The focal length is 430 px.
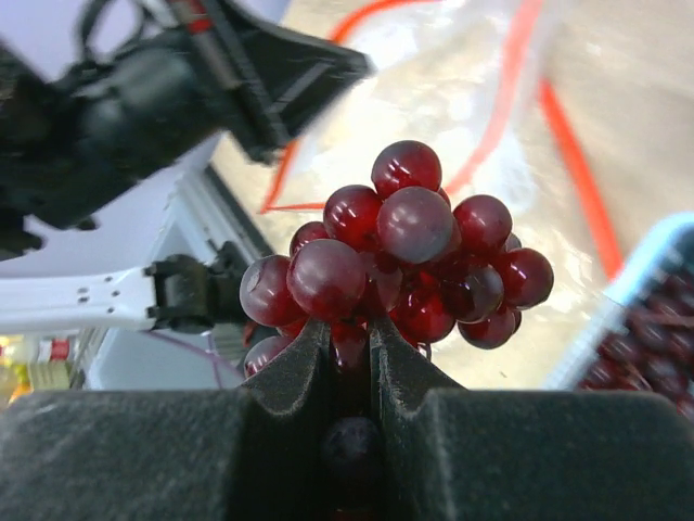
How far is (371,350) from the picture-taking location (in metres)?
0.10

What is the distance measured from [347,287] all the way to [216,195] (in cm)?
62.9

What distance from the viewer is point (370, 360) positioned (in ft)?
0.30

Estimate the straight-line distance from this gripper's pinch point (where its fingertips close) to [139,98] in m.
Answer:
0.15

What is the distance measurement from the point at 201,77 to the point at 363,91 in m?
0.34

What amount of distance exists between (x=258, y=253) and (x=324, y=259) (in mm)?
512

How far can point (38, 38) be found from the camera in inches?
20.05

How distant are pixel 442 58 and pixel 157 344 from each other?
0.66 meters

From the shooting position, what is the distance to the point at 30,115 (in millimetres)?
172

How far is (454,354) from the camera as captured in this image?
1.334ft

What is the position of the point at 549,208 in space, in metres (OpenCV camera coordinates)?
(0.166, -0.049, 0.362)

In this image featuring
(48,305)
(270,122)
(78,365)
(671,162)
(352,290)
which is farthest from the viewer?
(78,365)

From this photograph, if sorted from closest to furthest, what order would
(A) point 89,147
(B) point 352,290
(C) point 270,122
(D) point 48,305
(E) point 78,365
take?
(B) point 352,290
(A) point 89,147
(C) point 270,122
(D) point 48,305
(E) point 78,365

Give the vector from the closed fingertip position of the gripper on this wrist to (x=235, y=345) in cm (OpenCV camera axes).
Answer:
(-16.7, 9.7, 45.6)

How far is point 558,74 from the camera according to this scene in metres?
0.36

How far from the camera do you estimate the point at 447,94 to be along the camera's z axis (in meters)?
0.43

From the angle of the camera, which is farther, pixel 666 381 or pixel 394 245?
pixel 666 381

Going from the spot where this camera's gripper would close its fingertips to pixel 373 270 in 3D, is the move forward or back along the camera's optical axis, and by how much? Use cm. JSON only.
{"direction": "back", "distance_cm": 2.4}

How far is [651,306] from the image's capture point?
0.26 meters

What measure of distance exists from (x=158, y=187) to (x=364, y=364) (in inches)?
29.66

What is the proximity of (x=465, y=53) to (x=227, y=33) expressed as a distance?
29.8 centimetres

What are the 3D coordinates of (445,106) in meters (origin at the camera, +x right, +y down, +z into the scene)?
(0.093, -0.162, 0.433)

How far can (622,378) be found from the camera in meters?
0.26

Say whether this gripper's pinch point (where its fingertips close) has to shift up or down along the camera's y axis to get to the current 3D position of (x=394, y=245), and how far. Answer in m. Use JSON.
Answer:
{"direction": "up", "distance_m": 0.022}

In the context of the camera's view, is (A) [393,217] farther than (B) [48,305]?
No

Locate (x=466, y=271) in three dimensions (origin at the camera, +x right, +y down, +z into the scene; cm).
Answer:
(3.5, 0.2, 13.2)

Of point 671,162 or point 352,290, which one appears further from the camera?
point 671,162
